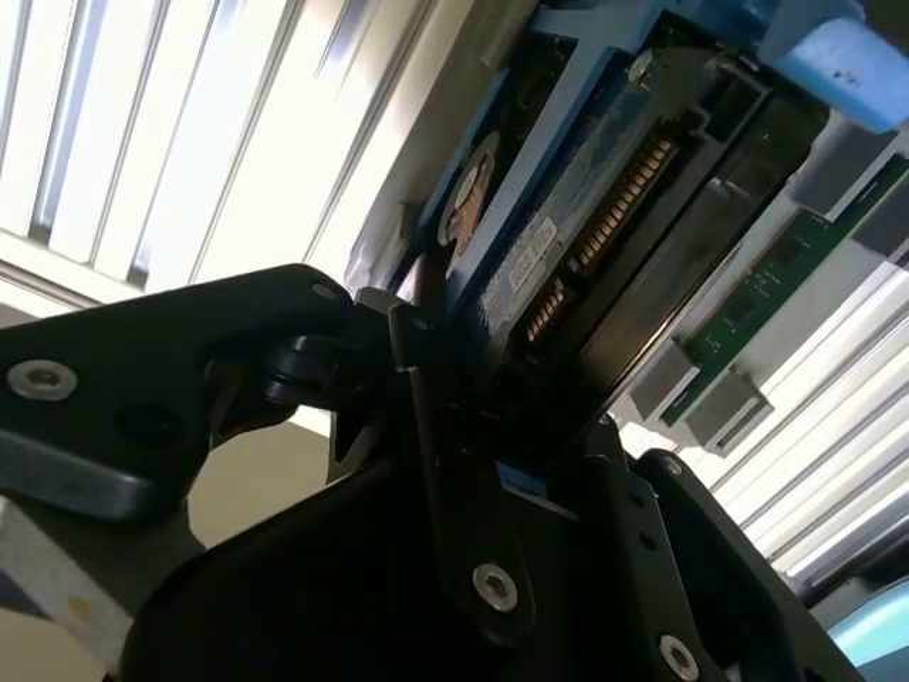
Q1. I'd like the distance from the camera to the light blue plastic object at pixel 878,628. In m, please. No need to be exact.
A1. The light blue plastic object at pixel 878,628 lies at roughly 0.33 m from the camera.

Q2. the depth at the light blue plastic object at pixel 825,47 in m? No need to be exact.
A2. The light blue plastic object at pixel 825,47 is at a depth of 0.08 m.

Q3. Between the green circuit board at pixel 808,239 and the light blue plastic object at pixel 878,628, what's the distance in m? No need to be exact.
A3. The actual distance between the green circuit board at pixel 808,239 and the light blue plastic object at pixel 878,628 is close to 0.26 m.

